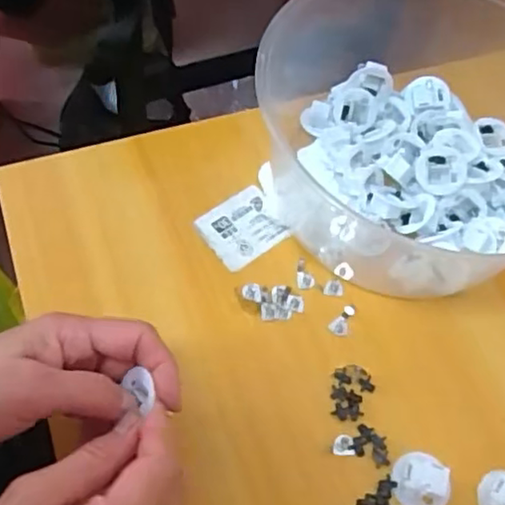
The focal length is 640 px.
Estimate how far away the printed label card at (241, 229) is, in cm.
44.7
